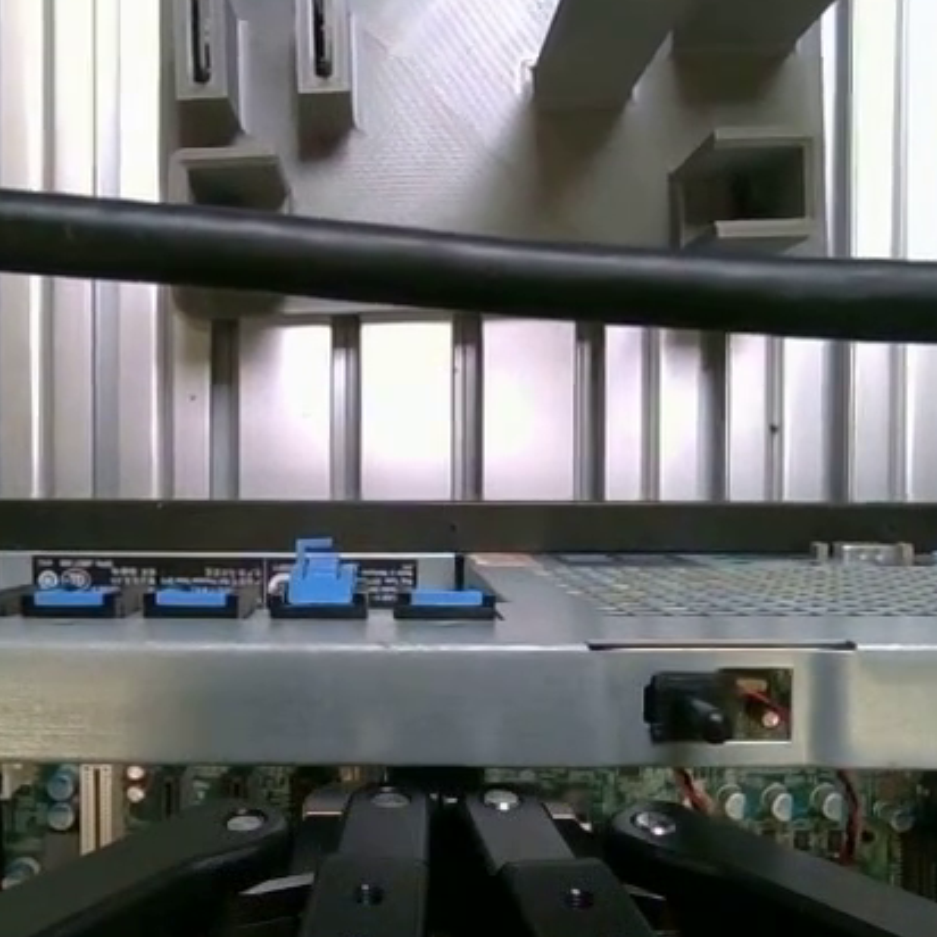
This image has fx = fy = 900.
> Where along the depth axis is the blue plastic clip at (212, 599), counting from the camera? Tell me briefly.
0.143 meters.
